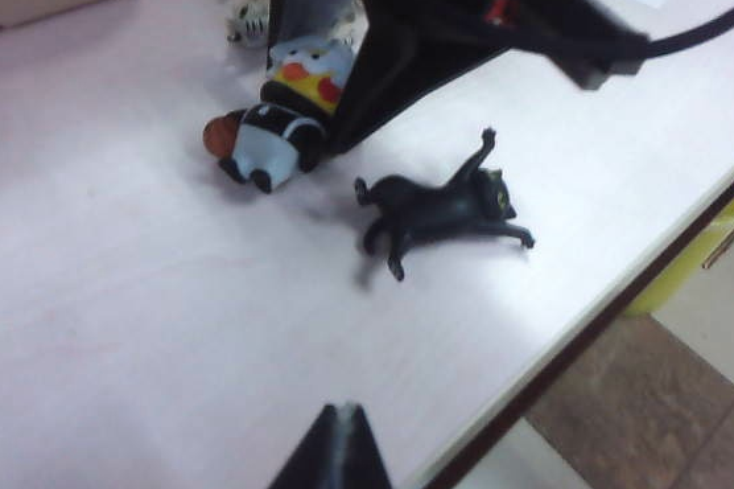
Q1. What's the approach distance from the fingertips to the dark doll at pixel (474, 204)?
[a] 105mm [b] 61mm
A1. [a] 105mm

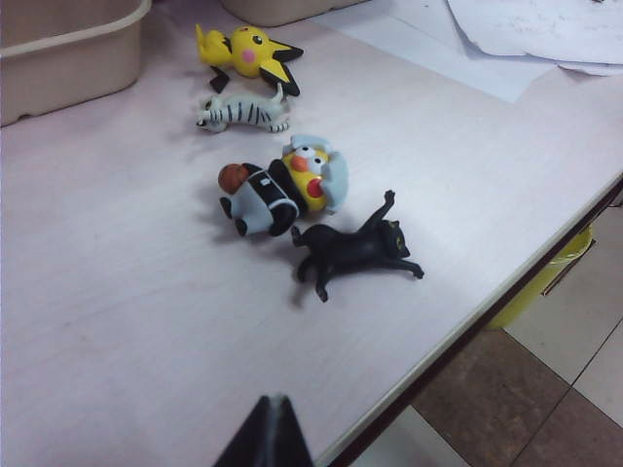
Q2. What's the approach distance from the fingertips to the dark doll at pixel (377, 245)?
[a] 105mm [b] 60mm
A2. [a] 105mm

